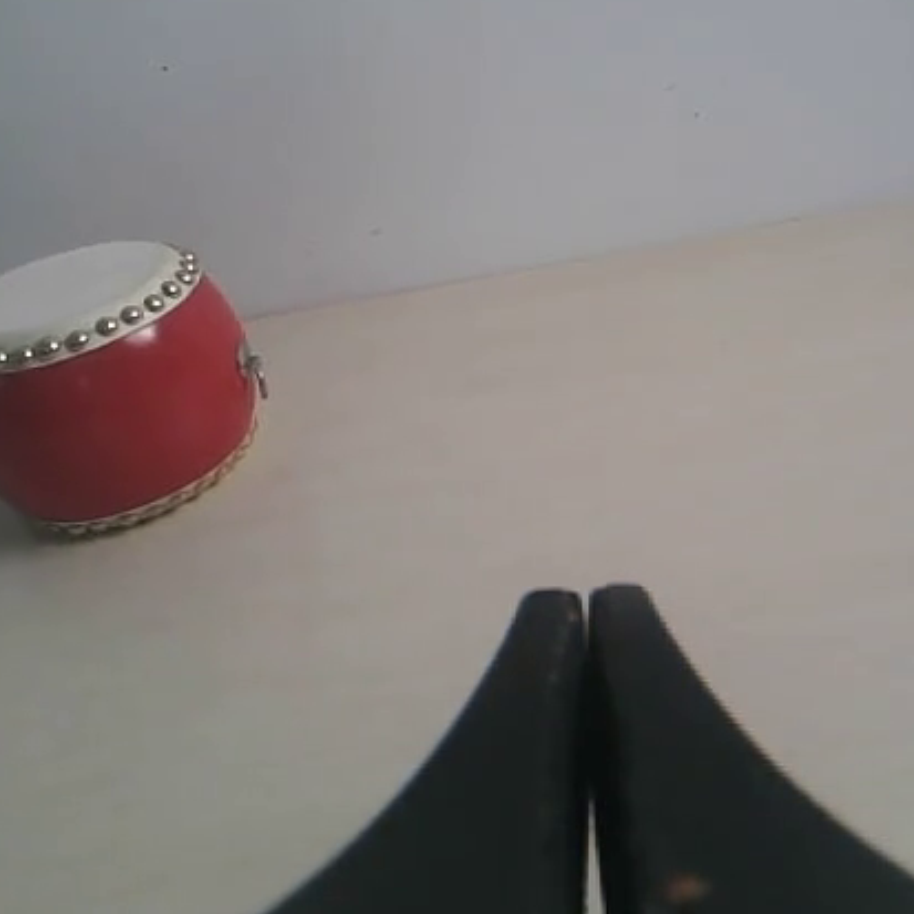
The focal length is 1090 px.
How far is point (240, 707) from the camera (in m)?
0.404
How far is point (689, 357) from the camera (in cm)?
56.5
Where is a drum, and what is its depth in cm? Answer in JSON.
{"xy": [100, 381], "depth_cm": 47.7}
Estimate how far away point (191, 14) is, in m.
0.617
